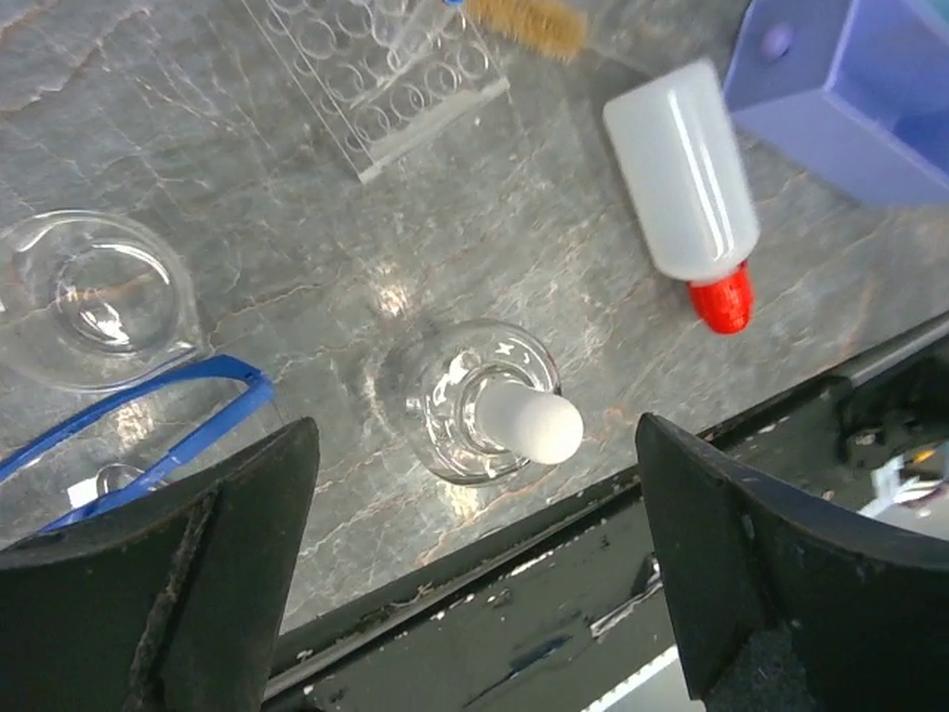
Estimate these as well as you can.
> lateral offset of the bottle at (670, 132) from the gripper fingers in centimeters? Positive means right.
9.6
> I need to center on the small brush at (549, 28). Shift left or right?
right
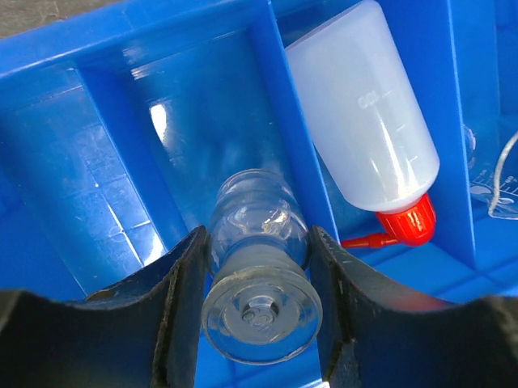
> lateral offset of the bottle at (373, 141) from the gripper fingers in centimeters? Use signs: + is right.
5.9
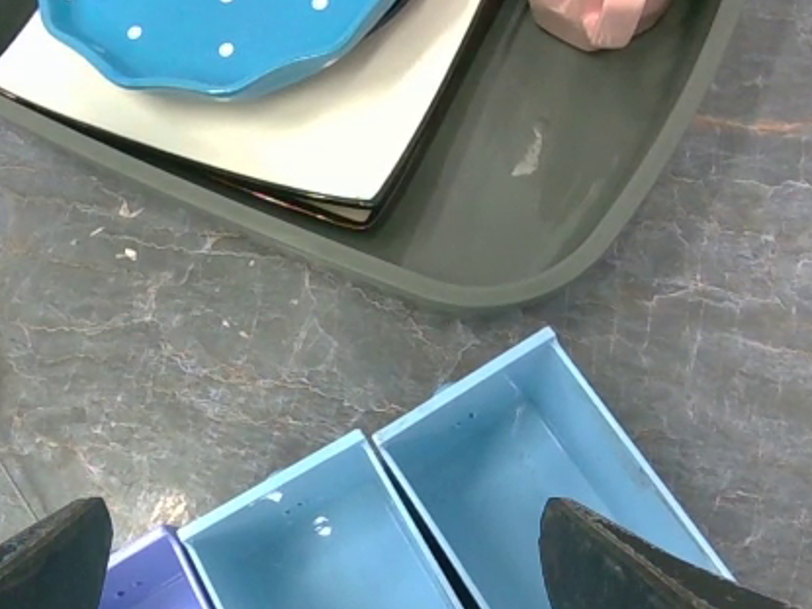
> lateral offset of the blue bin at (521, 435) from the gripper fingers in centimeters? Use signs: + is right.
8.4
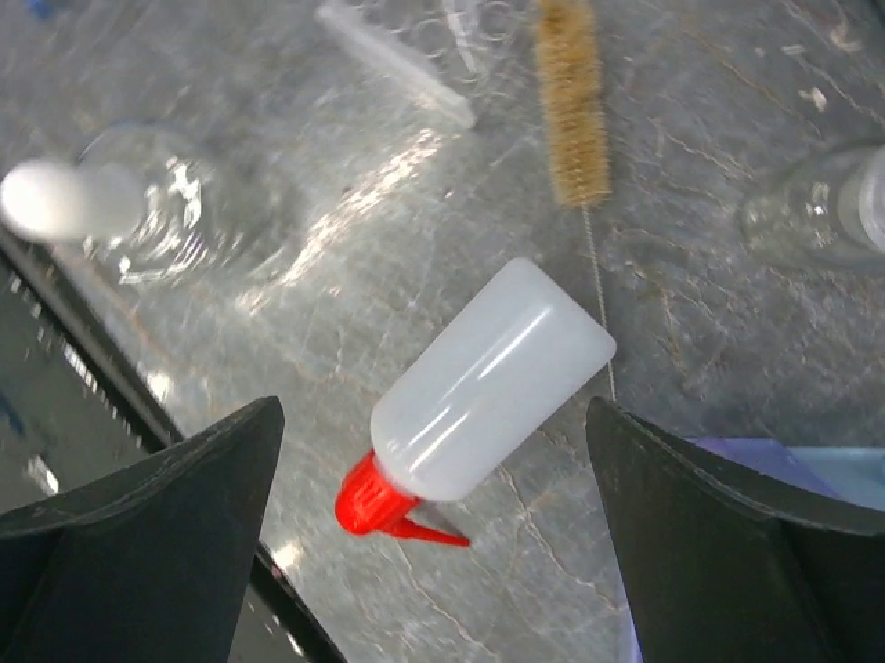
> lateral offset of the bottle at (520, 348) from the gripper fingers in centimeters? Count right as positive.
3.4
